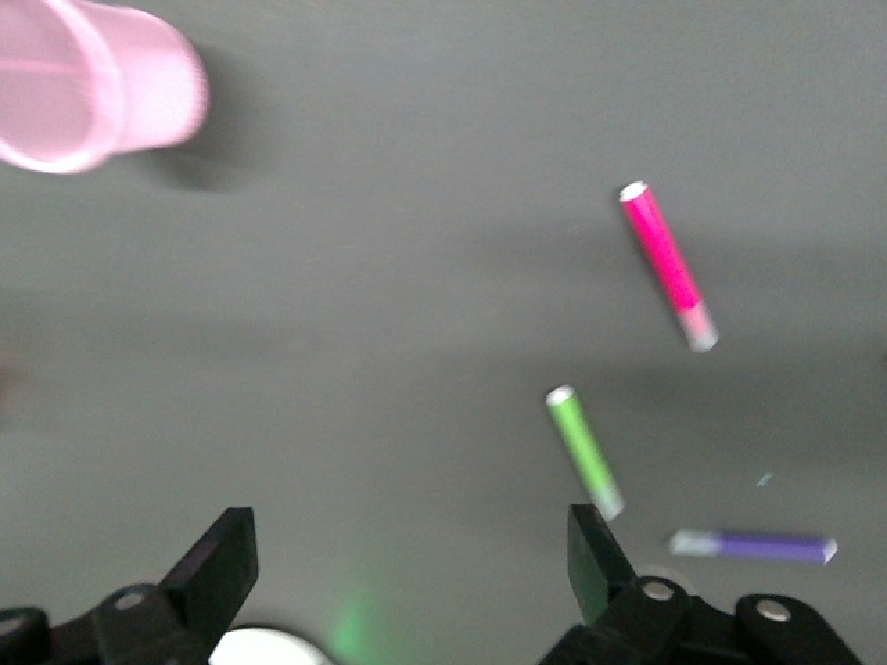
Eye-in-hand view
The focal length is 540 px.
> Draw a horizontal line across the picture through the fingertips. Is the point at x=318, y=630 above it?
No.
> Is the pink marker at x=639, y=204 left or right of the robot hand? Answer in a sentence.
Compared with the jaws, the pink marker at x=639, y=204 is off to the right.
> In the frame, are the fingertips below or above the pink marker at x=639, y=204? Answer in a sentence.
In the frame, the fingertips are below the pink marker at x=639, y=204.
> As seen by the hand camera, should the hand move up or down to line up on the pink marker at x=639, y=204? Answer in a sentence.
In the wrist camera image, pointing straight at the pink marker at x=639, y=204 requires the gripper to move up.
